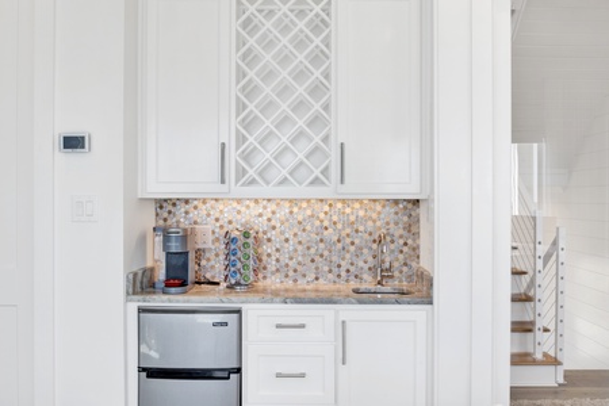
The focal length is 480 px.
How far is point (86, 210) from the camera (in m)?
2.37
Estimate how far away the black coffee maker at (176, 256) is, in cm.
260.0
